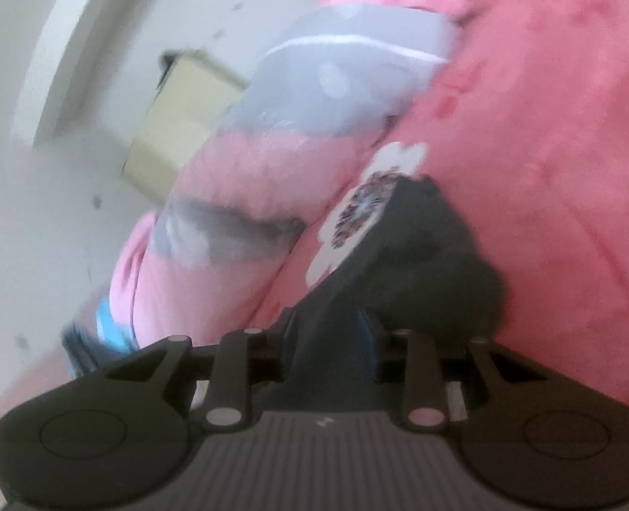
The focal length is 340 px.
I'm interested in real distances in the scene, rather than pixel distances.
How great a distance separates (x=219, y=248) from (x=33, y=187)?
6.985 ft

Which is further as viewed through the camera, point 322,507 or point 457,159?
point 457,159

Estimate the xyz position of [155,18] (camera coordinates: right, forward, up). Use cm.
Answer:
(-136.8, 215.3, 197.5)

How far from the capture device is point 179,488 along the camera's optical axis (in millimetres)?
38

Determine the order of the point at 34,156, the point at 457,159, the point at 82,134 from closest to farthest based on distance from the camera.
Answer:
the point at 457,159, the point at 34,156, the point at 82,134

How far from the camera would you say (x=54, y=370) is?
112.3 cm

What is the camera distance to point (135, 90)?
2467mm

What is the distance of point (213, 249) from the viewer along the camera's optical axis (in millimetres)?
621

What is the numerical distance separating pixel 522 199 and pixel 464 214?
0.165 feet

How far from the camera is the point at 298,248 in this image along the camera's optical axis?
2.059ft

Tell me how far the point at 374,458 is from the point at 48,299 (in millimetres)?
1931

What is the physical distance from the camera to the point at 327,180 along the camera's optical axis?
56.3 cm

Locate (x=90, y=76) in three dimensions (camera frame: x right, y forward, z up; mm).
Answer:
(-1960, 2201, 1511)

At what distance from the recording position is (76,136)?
7.797ft

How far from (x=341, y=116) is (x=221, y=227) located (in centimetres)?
29.4

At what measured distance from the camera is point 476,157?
23.6cm

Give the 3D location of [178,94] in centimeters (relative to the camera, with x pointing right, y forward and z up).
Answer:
(-99.3, 215.1, 115.4)

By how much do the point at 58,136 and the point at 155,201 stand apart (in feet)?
3.730

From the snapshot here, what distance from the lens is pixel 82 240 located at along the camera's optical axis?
180.6 centimetres

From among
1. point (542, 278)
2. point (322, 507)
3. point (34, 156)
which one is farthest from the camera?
point (34, 156)

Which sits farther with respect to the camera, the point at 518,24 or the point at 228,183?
the point at 228,183

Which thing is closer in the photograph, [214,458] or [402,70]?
[214,458]

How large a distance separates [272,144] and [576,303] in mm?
502
